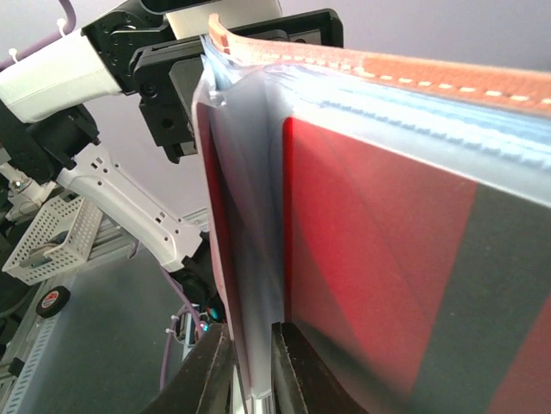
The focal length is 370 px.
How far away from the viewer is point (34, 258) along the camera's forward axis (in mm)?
857

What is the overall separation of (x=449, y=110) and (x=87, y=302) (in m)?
0.869

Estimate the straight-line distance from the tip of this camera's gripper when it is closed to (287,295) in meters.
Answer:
0.015

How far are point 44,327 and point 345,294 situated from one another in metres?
0.885

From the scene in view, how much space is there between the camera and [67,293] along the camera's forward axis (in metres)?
0.811

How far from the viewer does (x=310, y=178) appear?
2.81 inches

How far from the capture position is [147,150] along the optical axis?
75.1 cm

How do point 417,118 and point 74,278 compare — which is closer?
point 417,118

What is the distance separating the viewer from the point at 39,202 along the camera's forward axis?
1.205m

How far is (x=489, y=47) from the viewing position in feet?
2.313

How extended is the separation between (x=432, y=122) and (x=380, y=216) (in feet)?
0.058

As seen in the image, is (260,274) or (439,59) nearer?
(260,274)

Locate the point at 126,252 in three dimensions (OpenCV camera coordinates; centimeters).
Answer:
(-35.5, 10.8, 85.6)

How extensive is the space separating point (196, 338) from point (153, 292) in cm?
18.3

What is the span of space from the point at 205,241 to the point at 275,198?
0.447 m

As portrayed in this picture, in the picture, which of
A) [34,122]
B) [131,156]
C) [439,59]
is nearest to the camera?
[34,122]

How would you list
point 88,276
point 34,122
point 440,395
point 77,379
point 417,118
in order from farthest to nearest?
1. point 88,276
2. point 77,379
3. point 34,122
4. point 440,395
5. point 417,118

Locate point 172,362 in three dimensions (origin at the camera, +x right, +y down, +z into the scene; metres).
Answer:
(-0.163, 0.245, 0.568)

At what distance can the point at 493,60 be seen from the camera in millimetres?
721

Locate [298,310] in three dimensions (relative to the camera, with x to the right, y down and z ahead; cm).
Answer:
(0.6, 2.7, 9.9)

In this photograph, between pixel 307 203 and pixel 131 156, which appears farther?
pixel 131 156

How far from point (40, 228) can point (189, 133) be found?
3.357ft

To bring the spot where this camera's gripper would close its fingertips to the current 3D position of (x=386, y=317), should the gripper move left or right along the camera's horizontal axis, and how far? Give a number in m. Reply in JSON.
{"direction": "right", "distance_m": 0.027}

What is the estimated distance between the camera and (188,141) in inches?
7.47

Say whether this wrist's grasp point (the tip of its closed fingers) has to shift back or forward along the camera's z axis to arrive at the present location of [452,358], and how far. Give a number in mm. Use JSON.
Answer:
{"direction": "back", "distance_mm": 29}

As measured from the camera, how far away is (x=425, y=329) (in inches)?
2.67

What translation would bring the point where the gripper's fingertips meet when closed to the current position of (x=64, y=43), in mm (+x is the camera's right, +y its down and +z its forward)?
(-167, -167, 193)
